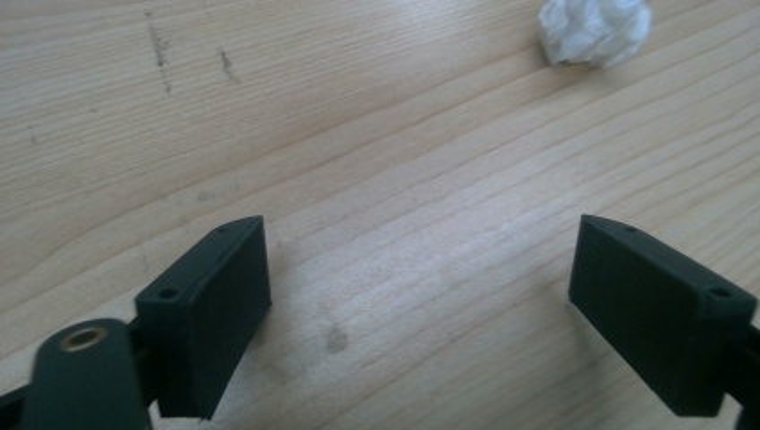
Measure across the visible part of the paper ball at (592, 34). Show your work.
Real size ≈ 3.4 cm
Opposite edges: (540, 34), (649, 34)
Apparent size = 649 - 540 = 109 px
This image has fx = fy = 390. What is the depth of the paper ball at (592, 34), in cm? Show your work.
Depth = focal length * real size / apparent size = 390 * 3.4 / 109 = 12.2 cm
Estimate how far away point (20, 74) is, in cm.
14.0
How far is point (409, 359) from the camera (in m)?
0.11
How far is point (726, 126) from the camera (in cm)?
13.8
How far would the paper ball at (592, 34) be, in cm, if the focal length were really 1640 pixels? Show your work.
Depth = focal length * real size / apparent size = 1640 * 3.4 / 109 = 51.2 cm
